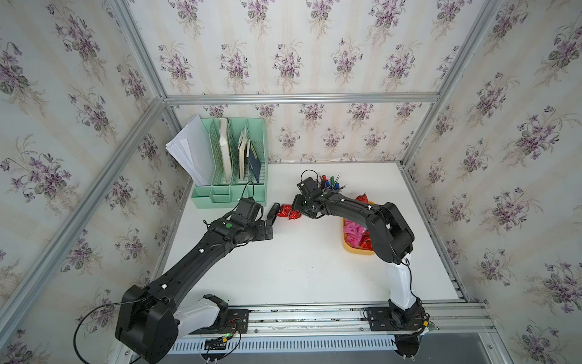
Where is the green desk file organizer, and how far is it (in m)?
(238, 149), 0.999 m
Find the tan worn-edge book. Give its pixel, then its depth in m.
(241, 146), 1.000 m
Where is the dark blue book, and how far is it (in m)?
(254, 161), 1.115 m
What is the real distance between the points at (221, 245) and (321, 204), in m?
0.334
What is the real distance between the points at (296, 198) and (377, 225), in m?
0.413
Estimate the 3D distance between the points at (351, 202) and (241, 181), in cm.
66.4
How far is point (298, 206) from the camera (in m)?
0.889
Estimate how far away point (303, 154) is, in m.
1.250
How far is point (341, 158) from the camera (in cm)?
127.2
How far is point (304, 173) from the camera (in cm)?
80.8
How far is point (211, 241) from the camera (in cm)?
52.4
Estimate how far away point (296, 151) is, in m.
1.228
